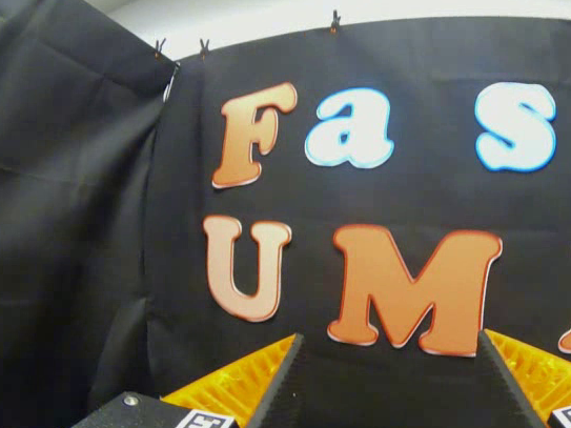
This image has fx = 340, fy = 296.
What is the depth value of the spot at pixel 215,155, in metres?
about 0.981 metres
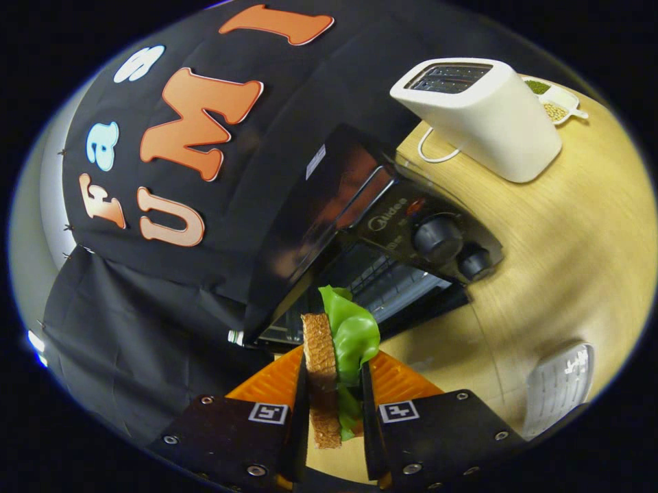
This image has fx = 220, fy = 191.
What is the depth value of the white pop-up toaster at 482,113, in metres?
about 0.124 metres
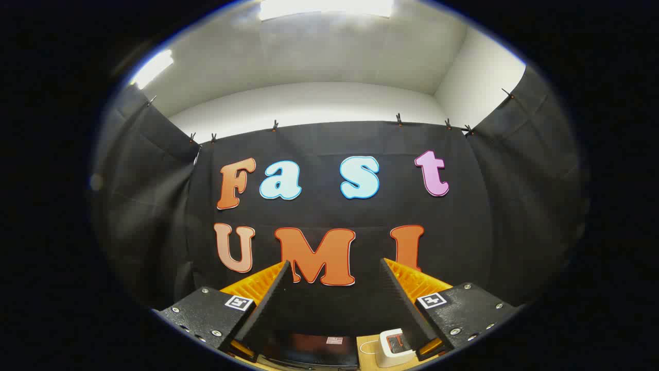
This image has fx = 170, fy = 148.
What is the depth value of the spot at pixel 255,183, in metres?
about 0.795 metres
